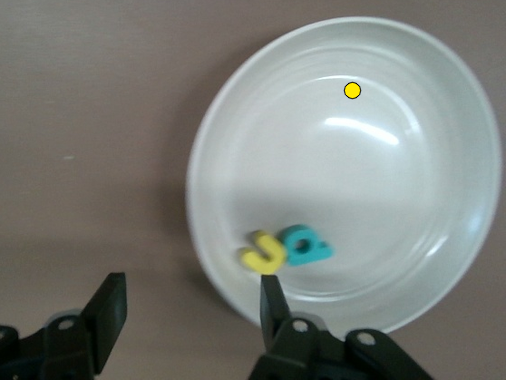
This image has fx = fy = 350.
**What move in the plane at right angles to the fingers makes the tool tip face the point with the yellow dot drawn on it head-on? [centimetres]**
9.6 centimetres to the right, 9.9 centimetres up

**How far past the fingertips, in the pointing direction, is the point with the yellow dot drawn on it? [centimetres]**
6.9 centimetres

